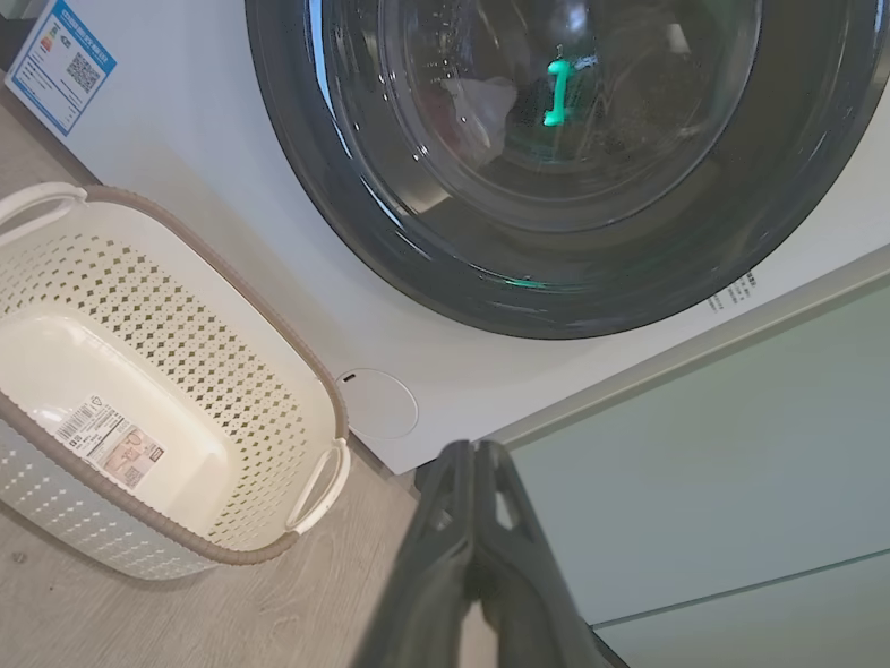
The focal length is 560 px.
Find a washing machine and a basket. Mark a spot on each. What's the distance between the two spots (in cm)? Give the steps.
Washing machine: at (511, 185), depth ~ 51.0 cm
Basket: at (123, 394), depth ~ 52.2 cm
Gap across the image ~ 41.5 cm
Depth gap = 52.2 - 51.0 = 1.2 cm
Distance = sqrt(gap across the image**2 + depth gap**2) = sqrt(41.5**2 + 1.2**2) = 41.5 cm
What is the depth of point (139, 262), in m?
0.492
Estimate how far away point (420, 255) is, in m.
0.519
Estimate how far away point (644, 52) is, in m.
0.438
